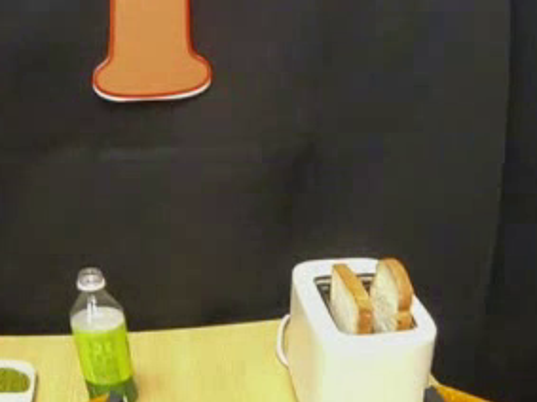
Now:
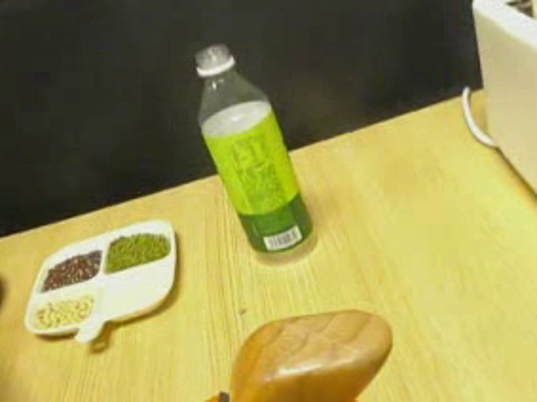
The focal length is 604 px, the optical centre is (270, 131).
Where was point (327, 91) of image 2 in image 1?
[178, 294]
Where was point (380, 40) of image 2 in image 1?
[229, 265]
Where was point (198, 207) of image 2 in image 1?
[58, 357]
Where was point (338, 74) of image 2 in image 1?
[190, 283]
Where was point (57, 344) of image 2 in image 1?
out of view
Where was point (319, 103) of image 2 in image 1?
[170, 302]
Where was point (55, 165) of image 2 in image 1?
out of view
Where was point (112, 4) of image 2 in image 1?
[27, 186]
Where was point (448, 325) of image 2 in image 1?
out of view
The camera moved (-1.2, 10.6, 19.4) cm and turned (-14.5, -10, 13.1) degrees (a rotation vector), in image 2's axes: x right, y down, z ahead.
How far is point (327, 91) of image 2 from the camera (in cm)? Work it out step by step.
In image 1: (178, 294)
Lens distortion: too large to triangulate
Estimated depth ~ 74.9 cm
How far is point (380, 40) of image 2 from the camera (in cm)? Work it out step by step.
In image 1: (229, 265)
Lens distortion: too large to triangulate
Estimated depth ~ 72.3 cm
